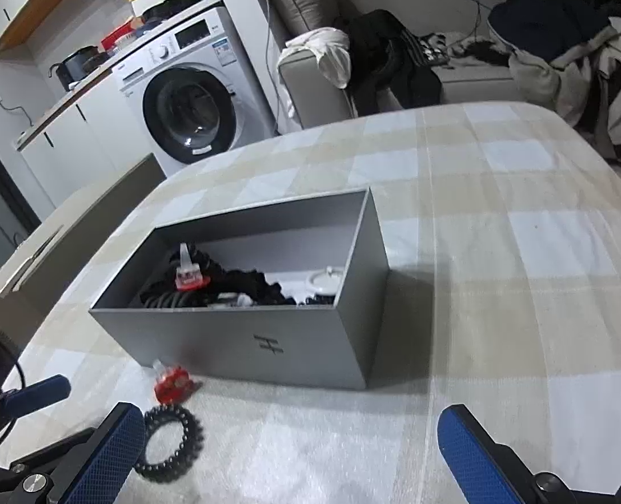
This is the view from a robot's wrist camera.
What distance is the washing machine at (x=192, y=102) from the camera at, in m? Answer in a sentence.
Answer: In this image, the depth of the washing machine at (x=192, y=102) is roughly 1.377 metres.
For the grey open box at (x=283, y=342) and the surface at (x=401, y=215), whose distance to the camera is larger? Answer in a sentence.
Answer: Of the grey open box at (x=283, y=342) and the surface at (x=401, y=215), the one with the larger depth is the surface at (x=401, y=215).
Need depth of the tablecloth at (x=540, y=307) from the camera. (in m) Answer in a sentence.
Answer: The tablecloth at (x=540, y=307) sits 0.171 metres from the camera.
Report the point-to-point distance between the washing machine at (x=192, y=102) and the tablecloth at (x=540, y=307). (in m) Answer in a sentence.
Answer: Between the washing machine at (x=192, y=102) and the tablecloth at (x=540, y=307), the distance is 1.528 metres.
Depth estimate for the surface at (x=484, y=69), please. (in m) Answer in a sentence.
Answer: The photo places the surface at (x=484, y=69) at a depth of 0.934 metres.
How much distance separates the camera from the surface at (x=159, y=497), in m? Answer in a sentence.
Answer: The surface at (x=159, y=497) lies at roughly 0.146 metres from the camera.
